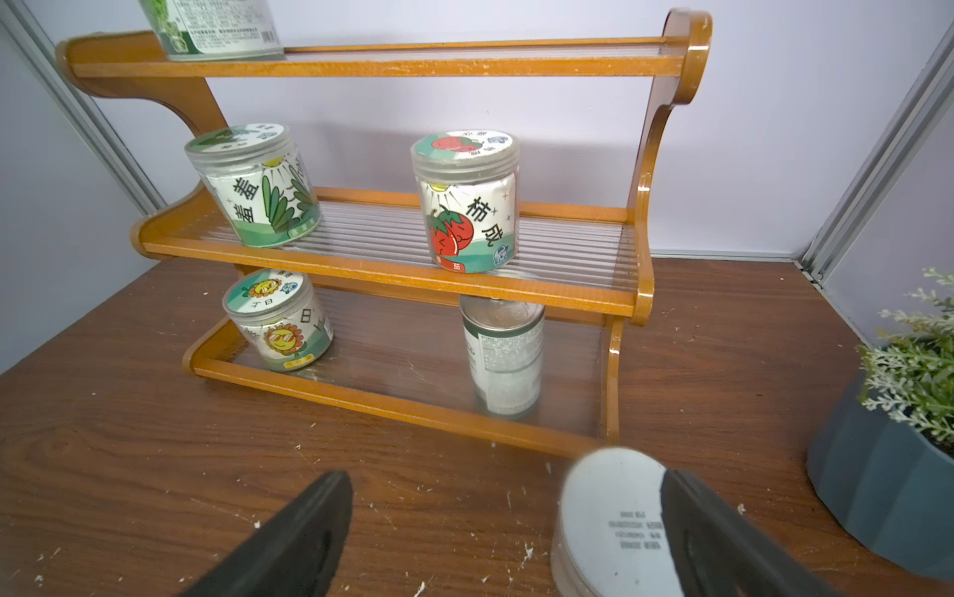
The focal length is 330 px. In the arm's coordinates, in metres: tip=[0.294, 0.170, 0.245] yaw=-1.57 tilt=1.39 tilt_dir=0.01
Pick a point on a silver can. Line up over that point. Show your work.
Silver can: pixel (503, 357)
Where the gripper would land: below the picture
Gap right in the picture ~ 0.001 m
Gap up in the picture ~ 0.156 m
Picture right, in the arm's axes = (cos(yaw), sin(yaw)) = (cos(-1.57), sin(-1.57)) = (0.001, -1.000)
Picture up, in the arm's axes = (-sin(yaw), cos(yaw)) = (1.000, 0.001)
Move = gap right * picture right + gap up * picture up = 0.001 * (0.001, -1.000) + 0.156 * (1.000, 0.001) = (0.156, -0.001) m
Goal = tip + move = (0.294, 0.170) + (0.156, -0.001) = (0.450, 0.169) m
Length of the move = sqrt(0.156**2 + (-0.001)**2) = 0.156 m
Lined up already (within 0.02 m)? 0.156 >= 0.02, so no
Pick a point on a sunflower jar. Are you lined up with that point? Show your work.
Sunflower jar: pixel (278, 321)
Where the gripper would land: below the picture
Gap right in the picture ~ -0.242 m
Gap up in the picture ~ 0.226 m
Picture right, in the arm's axes = (cos(yaw), sin(yaw)) = (cos(-1.57), sin(-1.57)) = (0.001, -1.000)
Picture up, in the arm's axes = (-sin(yaw), cos(yaw)) = (1.000, 0.001)
Move = gap right * picture right + gap up * picture up = -0.242 * (0.001, -1.000) + 0.226 * (1.000, 0.001) = (0.226, 0.242) m
Goal = tip + move = (0.294, 0.170) + (0.226, 0.242) = (0.520, 0.412) m
Length of the move = sqrt(0.226**2 + 0.242**2) = 0.331 m
Lined up (within 0.02 m)? 0.331 >= 0.02, so no
